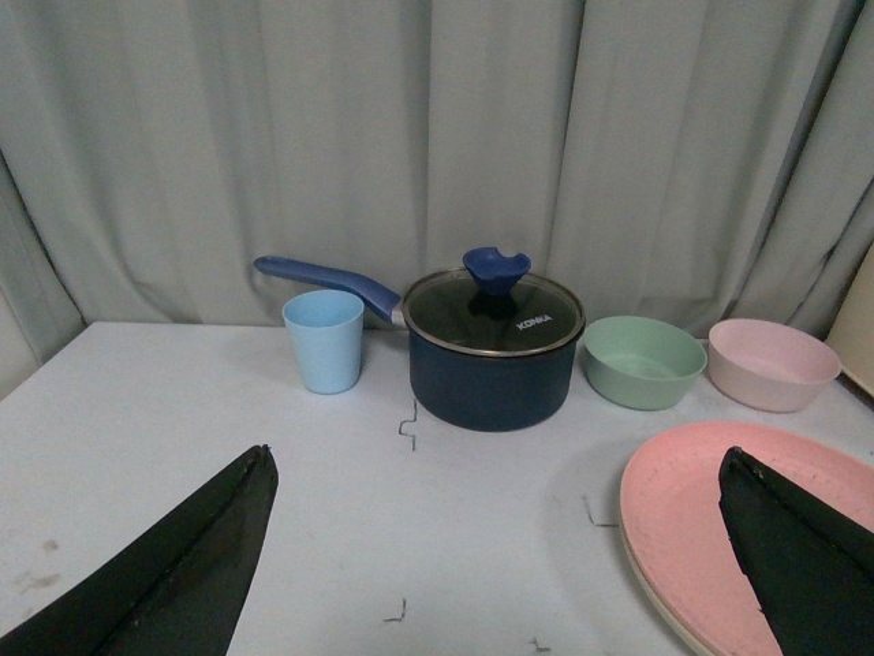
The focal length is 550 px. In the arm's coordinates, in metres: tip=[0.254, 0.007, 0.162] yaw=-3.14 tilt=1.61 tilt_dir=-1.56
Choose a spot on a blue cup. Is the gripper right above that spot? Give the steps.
Blue cup: pixel (327, 340)
Where the gripper would land: below the image
Offset right in the image ≈ -0.103 m
Offset up in the image ≈ 0.365 m
Image right, in the arm's axes = (cos(yaw), sin(yaw)) = (cos(-3.14), sin(-3.14)) = (-1.000, -0.002)
Image up, in the arm's axes = (-sin(yaw), cos(yaw)) = (0.002, -1.000)
Move = offset right * image right + offset up * image up = -0.103 * (-1.000, -0.002) + 0.365 * (0.002, -1.000) = (0.104, -0.365) m
Goal = tip + move = (0.254, 0.007) + (0.104, -0.365) = (0.358, -0.358) m
Distance to move = sqrt(0.104^2 + (-0.365)^2) = 0.380 m
Lined up (within 0.02 m)? 0.380 >= 0.02, so no
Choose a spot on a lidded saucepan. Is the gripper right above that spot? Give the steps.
Lidded saucepan: pixel (495, 369)
Where the gripper would land: below the image
Offset right in the image ≈ 0.046 m
Offset up in the image ≈ 0.311 m
Image right, in the arm's axes = (cos(yaw), sin(yaw)) = (cos(-3.14), sin(-3.14)) = (-1.000, -0.002)
Image up, in the arm's axes = (-sin(yaw), cos(yaw)) = (0.002, -1.000)
Move = offset right * image right + offset up * image up = 0.046 * (-1.000, -0.002) + 0.311 * (0.002, -1.000) = (-0.045, -0.311) m
Goal = tip + move = (0.254, 0.007) + (-0.045, -0.311) = (0.209, -0.304) m
Distance to move = sqrt((-0.045)^2 + (-0.311)^2) = 0.314 m
Lined up (within 0.02 m)? 0.314 >= 0.02, so no
